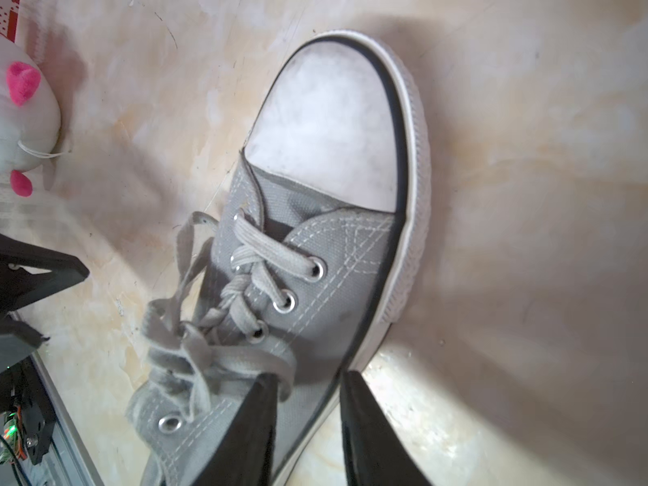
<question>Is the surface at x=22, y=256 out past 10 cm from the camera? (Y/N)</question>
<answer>Y.</answer>
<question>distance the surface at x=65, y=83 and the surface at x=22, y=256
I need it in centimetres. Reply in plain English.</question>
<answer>Straight-line distance, the surface at x=65, y=83 to the surface at x=22, y=256: 25.8 cm.</answer>
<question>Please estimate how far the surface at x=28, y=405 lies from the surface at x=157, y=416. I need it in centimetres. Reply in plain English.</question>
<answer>The surface at x=157, y=416 lies at a distance from the surface at x=28, y=405 of about 37.4 cm.</answer>
